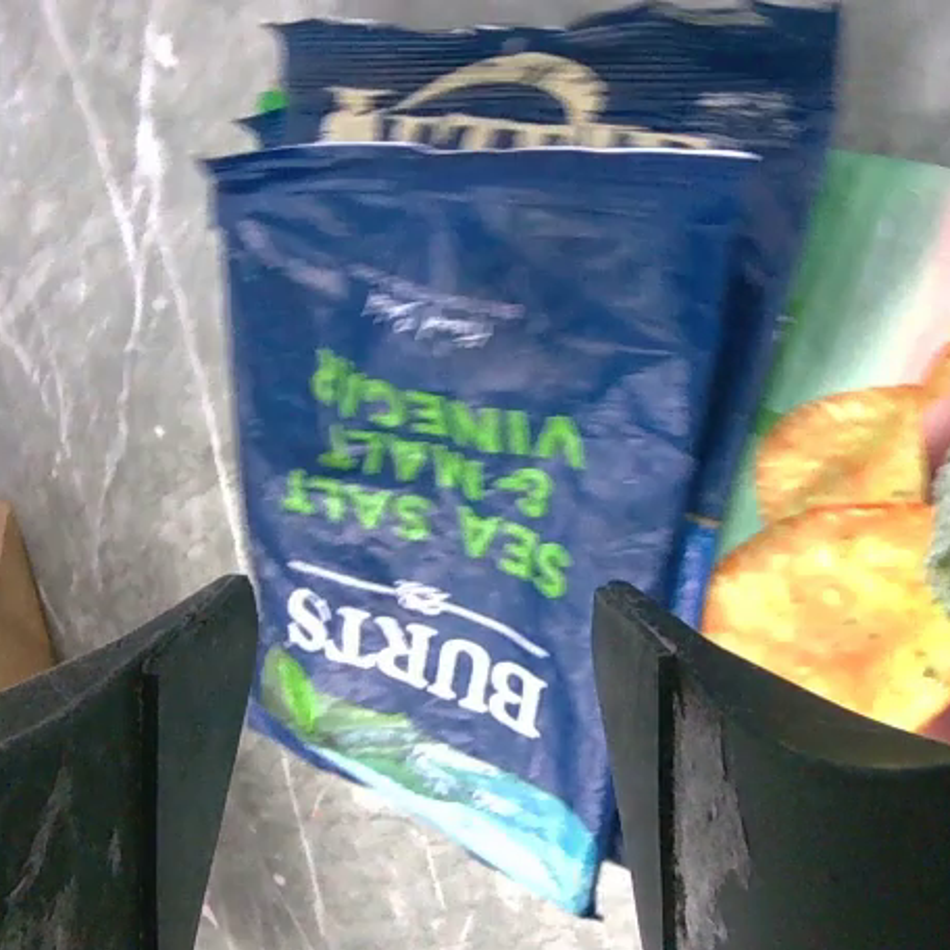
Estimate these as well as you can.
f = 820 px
[request] Reading the picture like a line of English text, which of the blue packet at (463, 478) or the yellow-green packet at (896, 542) would you reach last?
[reply] The yellow-green packet.
[request] If the yellow-green packet at (896, 542) were nudged slightly leftward in the image, would it get farther sideways from the blue packet at (463, 478)?
[reply] No.
